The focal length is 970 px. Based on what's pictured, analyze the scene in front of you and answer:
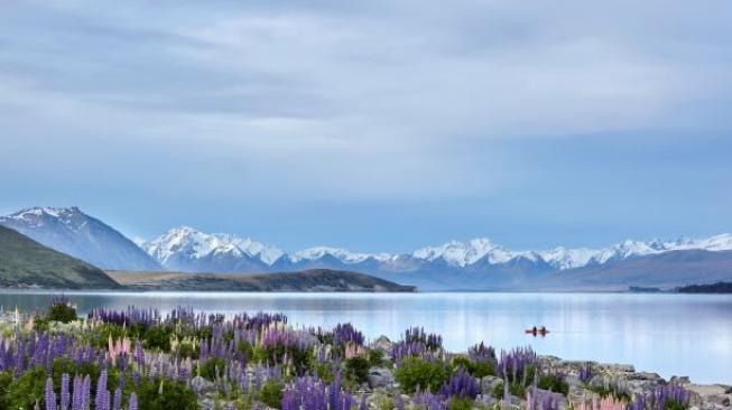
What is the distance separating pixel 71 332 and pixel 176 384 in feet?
38.6

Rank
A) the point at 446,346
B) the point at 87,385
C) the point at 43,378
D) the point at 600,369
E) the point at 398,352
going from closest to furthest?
the point at 87,385, the point at 43,378, the point at 398,352, the point at 600,369, the point at 446,346

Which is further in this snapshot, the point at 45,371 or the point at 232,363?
the point at 232,363

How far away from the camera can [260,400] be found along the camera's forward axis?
19469 mm

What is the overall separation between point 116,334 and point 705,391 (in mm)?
21065

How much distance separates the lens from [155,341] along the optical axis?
28031 millimetres

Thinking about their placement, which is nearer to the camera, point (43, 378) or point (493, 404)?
point (43, 378)

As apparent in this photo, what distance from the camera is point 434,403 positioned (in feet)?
51.7

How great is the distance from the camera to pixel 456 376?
71.7ft

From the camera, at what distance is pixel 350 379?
78.9 feet

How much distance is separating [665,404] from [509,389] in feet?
12.2

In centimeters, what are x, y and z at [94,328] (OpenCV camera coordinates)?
(-786, 359, 2812)

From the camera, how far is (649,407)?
19594mm

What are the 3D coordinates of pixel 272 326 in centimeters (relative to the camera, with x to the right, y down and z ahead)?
(-270, 353, 2814)

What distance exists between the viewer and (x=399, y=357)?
28.5m

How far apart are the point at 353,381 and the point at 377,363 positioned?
493 cm

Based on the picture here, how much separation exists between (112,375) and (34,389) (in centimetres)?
228

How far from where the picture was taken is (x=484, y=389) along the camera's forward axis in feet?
79.5

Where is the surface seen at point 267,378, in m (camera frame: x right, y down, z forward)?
(-2.08, 3.65, 20.47)

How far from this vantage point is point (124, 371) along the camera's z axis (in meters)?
18.0

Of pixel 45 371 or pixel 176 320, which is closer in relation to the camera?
pixel 45 371

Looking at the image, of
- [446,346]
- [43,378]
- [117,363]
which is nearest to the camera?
[43,378]

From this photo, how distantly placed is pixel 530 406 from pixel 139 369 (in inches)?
294
